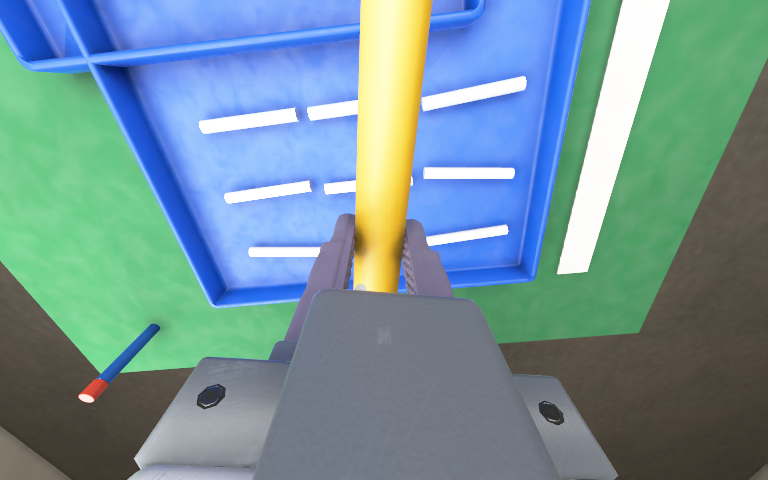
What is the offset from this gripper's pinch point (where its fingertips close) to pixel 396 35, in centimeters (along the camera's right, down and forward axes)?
(0.7, -6.9, -6.7)

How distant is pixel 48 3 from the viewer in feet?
1.112

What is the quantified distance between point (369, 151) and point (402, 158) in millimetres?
15

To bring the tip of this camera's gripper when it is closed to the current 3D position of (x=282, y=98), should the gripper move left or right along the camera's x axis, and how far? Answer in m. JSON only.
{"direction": "left", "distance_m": 0.142}

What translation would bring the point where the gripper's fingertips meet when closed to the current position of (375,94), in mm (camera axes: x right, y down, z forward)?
(-1, -52, -57)

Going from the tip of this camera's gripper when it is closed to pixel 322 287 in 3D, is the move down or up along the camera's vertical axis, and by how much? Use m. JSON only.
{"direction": "down", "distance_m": 0.024}

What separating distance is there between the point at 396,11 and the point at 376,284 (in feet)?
0.396

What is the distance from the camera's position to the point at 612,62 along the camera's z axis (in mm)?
379

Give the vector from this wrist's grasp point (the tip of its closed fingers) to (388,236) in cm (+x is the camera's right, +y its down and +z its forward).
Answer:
(0.5, 0.5, -2.8)

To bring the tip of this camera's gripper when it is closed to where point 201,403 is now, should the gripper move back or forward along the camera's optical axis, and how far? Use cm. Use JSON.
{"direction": "back", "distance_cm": 11.8}

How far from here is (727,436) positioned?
2.203 m

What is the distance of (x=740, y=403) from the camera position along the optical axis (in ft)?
6.542

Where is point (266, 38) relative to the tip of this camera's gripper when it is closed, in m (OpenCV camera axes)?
(-0.135, -0.230, 0.153)

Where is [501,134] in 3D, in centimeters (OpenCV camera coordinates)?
(17.9, -16.1, 41.8)

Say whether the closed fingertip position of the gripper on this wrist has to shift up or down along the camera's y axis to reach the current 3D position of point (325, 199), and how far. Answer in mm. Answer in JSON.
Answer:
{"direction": "up", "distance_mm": 62}

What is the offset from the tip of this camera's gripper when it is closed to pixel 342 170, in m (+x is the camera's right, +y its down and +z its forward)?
(-0.064, -0.105, 0.272)

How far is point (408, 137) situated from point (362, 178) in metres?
0.028

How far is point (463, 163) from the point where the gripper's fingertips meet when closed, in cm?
32.0

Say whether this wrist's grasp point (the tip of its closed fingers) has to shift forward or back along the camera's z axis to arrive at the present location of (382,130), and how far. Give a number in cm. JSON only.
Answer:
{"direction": "back", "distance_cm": 5.2}

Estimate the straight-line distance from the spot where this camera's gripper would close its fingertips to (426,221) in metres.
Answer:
0.326
